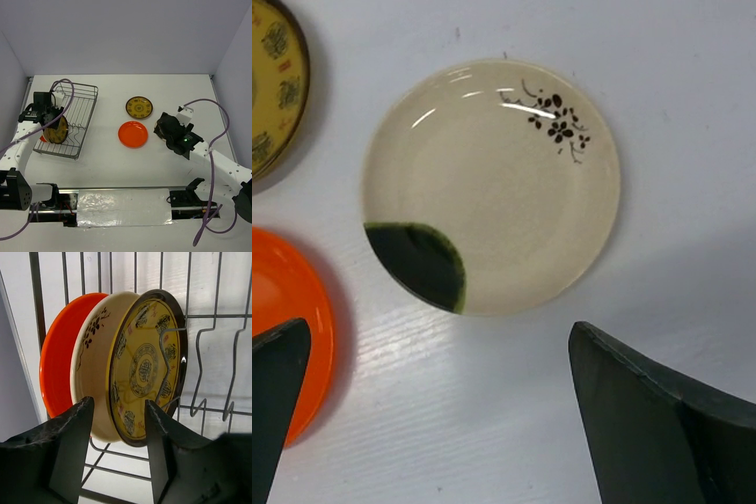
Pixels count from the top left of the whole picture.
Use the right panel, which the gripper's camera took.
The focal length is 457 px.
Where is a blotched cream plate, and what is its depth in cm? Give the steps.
Location: (494, 185)
Opposite edges: (361, 187), (621, 187)
Span in pixels = 621 - 361 = 260 px
Physical span ~ 15.2 cm
Distance = focal length * physical span / span in pixels = 457 * 15.2 / 260 = 26.7 cm
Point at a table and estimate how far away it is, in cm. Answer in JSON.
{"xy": [722, 93], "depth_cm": 25.7}
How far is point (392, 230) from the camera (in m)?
0.277
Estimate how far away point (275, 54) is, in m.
0.306
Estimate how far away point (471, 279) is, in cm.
27.2
